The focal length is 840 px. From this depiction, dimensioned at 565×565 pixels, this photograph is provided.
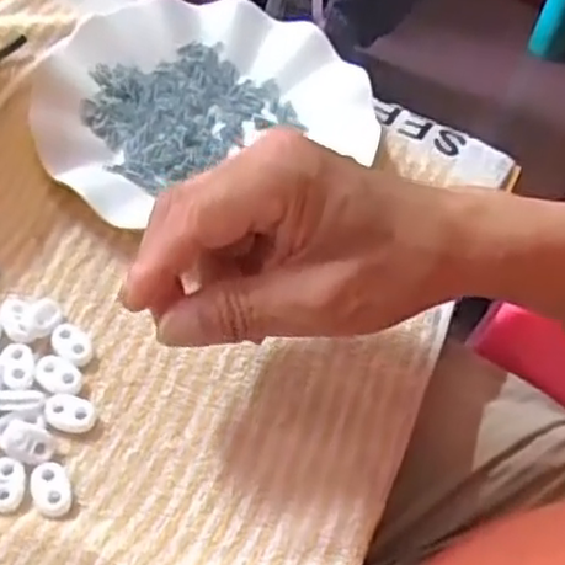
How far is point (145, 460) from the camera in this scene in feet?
1.153

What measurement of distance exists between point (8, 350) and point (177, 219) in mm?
116

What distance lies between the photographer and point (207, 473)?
1.153 ft

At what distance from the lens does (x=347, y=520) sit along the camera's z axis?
34.6 cm

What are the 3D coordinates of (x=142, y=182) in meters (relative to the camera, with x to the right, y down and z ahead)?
(-0.073, -0.052, 0.433)

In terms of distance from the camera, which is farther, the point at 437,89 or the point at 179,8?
the point at 437,89

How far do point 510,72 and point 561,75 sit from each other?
10.0cm

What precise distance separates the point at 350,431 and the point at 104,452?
10.7 centimetres

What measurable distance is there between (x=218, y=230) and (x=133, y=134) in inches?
7.05

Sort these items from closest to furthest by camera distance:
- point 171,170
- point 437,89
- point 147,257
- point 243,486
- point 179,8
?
point 147,257 < point 243,486 < point 171,170 < point 179,8 < point 437,89

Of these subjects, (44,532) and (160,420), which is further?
(160,420)

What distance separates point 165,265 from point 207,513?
4.28 inches

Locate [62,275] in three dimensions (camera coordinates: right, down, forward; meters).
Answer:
(-0.106, -0.004, 0.395)

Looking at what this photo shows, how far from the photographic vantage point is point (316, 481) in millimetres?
355

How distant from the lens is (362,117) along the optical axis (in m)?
0.460

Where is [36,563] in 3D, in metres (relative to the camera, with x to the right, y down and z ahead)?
(-0.095, 0.108, 0.316)

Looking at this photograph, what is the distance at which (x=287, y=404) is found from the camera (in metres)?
0.374

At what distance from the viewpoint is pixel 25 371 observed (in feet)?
1.180

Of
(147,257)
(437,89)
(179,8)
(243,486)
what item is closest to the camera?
(147,257)

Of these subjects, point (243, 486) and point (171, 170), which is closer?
point (243, 486)

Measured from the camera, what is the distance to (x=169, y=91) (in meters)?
0.470

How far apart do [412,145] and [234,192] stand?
0.218m

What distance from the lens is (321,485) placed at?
354 mm
